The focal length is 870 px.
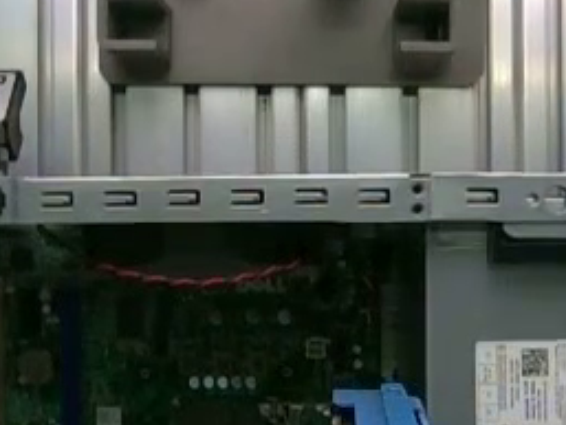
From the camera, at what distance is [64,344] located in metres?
0.46

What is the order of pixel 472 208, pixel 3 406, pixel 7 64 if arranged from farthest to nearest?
pixel 7 64 → pixel 3 406 → pixel 472 208

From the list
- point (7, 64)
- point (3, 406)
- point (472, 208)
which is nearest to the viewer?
point (472, 208)

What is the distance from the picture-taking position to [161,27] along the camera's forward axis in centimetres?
46.4

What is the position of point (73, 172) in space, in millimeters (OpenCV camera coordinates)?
(-113, -21, 483)

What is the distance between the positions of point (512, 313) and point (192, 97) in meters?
0.24

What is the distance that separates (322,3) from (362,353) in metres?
0.19

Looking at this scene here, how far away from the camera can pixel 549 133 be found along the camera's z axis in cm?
47.1

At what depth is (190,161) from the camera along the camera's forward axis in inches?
18.93

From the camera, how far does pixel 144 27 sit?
46.1 centimetres

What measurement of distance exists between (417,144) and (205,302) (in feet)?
0.47

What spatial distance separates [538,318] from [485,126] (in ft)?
0.60

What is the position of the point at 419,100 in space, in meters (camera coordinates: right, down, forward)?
(0.075, -0.061, 0.475)

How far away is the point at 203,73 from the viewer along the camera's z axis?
47.5 cm

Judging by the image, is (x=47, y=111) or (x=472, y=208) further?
(x=47, y=111)

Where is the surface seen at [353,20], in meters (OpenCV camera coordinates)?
(0.039, -0.103, 0.472)

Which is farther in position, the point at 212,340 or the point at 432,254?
the point at 212,340

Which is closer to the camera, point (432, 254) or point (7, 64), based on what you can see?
point (432, 254)

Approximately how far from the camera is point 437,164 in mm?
472

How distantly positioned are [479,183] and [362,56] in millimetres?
188

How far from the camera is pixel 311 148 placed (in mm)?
475

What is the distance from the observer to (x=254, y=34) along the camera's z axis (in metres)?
0.47

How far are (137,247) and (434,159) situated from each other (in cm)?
20.6
